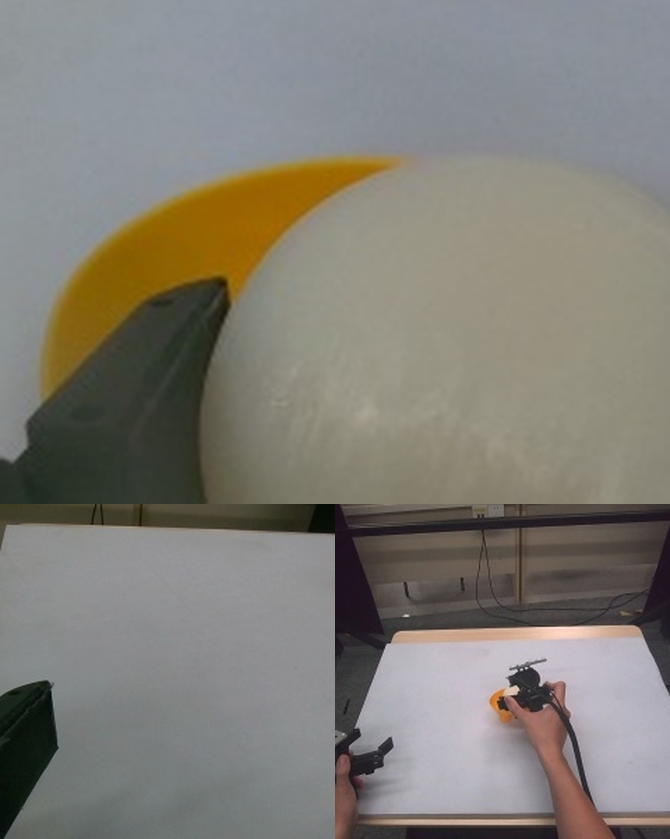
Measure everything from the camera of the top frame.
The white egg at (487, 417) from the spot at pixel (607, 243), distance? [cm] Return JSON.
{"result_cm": 2.4}

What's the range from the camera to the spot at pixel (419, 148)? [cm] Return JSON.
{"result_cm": 18.1}

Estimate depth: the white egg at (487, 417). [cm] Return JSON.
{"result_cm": 6.9}

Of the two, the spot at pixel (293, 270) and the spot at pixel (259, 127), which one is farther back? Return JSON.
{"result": "spot at pixel (259, 127)"}

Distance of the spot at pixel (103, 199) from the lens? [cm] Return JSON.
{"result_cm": 19.1}

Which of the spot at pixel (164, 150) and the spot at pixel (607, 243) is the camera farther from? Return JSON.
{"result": "spot at pixel (164, 150)"}

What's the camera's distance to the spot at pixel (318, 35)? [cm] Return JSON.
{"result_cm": 20.1}

